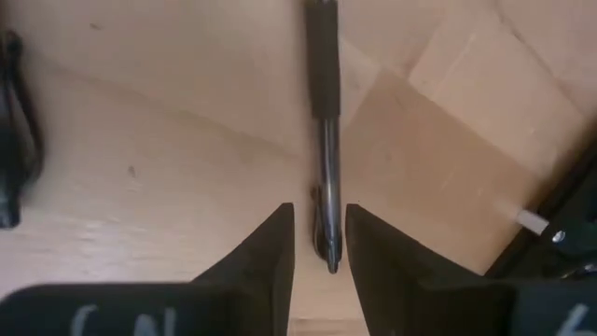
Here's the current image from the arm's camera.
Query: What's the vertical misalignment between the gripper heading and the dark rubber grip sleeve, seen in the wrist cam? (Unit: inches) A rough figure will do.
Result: up by 2 in
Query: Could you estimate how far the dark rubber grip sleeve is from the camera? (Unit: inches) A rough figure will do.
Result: around 4 in
